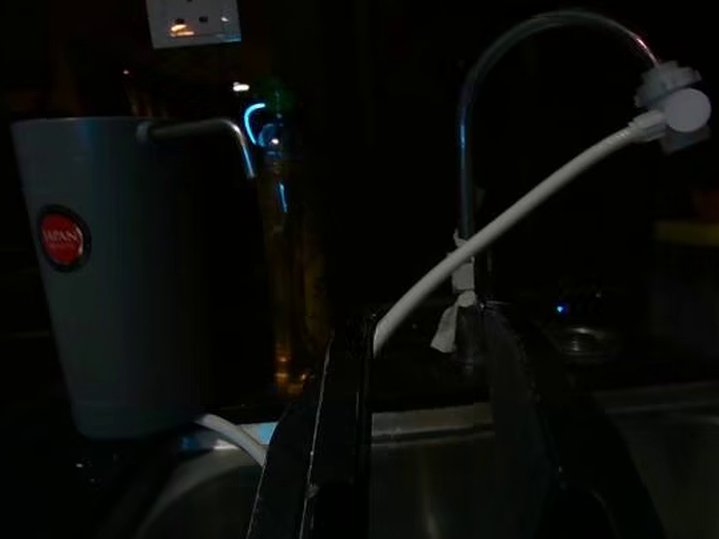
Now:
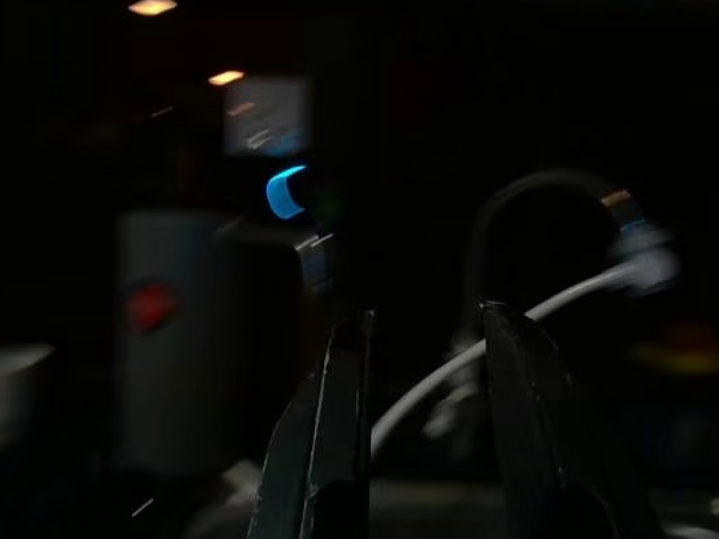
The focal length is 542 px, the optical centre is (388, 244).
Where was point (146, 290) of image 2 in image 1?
[58, 215]
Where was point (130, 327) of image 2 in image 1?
[49, 264]
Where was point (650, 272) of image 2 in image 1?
[680, 119]
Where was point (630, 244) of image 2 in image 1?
[655, 88]
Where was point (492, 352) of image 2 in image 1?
on the gripper
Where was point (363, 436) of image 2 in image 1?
on the gripper
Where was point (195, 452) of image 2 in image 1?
[155, 403]
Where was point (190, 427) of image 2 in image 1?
[143, 374]
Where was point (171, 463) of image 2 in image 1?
[128, 418]
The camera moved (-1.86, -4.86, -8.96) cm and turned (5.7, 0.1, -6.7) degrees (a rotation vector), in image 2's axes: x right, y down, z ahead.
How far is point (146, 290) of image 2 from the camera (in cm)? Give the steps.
Same point in image 1: (58, 215)
Lens distortion: small
Without the rotation = (58, 215) rotated by (-5.7, -0.1, 6.7) degrees = (60, 231)
Shift in x = 60 - 146 = -86 px
Pixels from centre = 60 - 388 = -328 px
Depth = (focal length * move right - pixels from centre * move ahead) / shift = (542 * (-1.86) - (-328) * (-8.96)) / (-86) = (-1008.12 - 2938.88) / (-86) = -3947 / (-86) = 45.9 cm
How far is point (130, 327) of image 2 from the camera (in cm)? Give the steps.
Same point in image 1: (49, 264)
Lens distortion: small
Without the rotation = (49, 264) rotated by (-5.7, -0.1, 6.7) degrees = (43, 278)
Shift in x = 43 - 130 = -87 px
Pixels from centre = 43 - 388 = -345 px
Depth = (focal length * move right - pixels from centre * move ahead) / shift = (542 * (-1.86) - (-345) * (-8.96)) / (-87) = (-1008.12 - 3091.2) / (-87) = -4099.32 / (-87) = 47.1 cm
